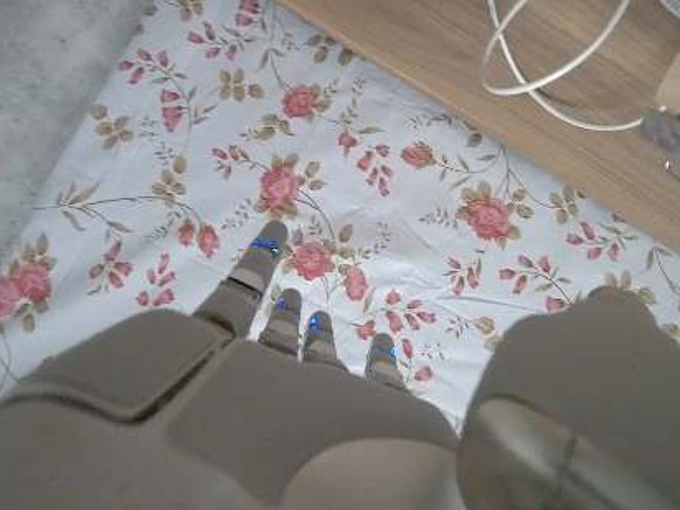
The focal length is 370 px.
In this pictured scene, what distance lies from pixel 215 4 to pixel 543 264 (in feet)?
1.864

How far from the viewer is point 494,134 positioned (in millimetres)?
488

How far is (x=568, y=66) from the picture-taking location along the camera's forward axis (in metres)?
0.343

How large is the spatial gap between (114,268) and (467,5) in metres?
0.502

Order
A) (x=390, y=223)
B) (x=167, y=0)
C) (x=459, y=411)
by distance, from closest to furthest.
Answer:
(x=459, y=411)
(x=390, y=223)
(x=167, y=0)

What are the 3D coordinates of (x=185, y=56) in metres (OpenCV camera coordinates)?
(-0.215, -0.256, 0.550)

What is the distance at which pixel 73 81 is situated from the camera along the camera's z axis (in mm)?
581

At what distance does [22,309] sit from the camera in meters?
0.493

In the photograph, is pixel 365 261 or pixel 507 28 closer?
pixel 507 28

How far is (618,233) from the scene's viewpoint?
0.476m

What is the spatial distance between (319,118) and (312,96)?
3.2 centimetres

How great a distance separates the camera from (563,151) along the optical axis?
1.450 feet

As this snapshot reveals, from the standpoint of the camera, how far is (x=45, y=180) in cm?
52.7

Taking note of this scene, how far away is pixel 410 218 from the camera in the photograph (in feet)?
1.624

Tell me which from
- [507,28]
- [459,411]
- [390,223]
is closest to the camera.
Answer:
[507,28]

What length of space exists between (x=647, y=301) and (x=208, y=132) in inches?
24.52

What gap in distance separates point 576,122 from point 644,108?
62 mm

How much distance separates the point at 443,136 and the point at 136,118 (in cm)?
42.5

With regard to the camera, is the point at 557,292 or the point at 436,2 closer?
the point at 436,2

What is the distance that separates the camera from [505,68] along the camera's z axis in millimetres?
399

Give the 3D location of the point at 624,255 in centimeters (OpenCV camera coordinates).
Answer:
(37.8, 0.1, 47.0)

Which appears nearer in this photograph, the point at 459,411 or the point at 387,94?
the point at 459,411

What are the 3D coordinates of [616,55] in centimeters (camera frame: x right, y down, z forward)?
(24.3, -16.1, 32.3)
